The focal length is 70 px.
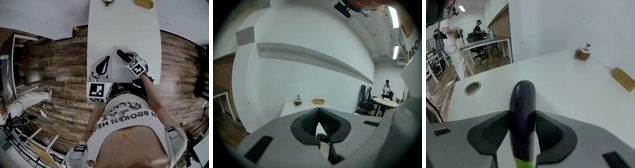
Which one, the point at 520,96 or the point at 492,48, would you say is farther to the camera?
the point at 492,48

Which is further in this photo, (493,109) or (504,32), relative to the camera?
(504,32)

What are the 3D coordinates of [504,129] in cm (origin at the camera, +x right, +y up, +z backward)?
(-3.7, -7.0, -9.4)

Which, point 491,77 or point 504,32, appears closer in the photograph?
point 491,77

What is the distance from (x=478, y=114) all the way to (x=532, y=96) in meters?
0.15

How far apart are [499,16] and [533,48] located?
7.005 ft

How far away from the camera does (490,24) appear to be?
3.11 m

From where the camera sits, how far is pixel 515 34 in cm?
90.1

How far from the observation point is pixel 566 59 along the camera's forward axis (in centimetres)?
41.8

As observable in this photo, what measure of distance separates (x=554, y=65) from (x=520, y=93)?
0.29 meters

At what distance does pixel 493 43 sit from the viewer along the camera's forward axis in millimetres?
2338

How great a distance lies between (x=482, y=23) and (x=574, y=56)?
22.624 ft

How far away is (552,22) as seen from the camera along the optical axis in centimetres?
55.9

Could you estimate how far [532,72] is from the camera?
295 millimetres

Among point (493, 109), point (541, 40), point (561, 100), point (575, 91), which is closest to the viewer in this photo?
point (493, 109)

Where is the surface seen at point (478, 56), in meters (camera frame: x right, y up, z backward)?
(-2.338, 1.213, -2.513)

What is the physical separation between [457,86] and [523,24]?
0.90m

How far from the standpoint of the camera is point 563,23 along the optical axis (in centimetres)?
47.6

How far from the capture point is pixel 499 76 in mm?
267

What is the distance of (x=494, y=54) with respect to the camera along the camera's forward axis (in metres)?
2.78

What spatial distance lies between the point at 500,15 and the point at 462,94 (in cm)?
276.3

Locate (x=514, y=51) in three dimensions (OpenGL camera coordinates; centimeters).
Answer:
(-27.6, 58.0, -116.1)

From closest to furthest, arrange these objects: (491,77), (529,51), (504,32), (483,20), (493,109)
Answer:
(493,109) → (491,77) → (529,51) → (504,32) → (483,20)
